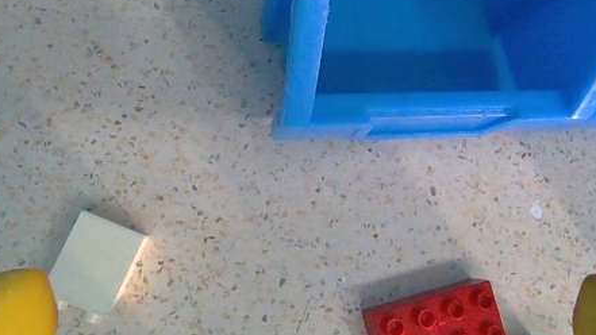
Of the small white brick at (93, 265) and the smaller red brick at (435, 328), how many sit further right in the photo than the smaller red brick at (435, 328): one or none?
None
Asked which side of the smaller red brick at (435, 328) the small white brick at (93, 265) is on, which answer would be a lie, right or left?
Right
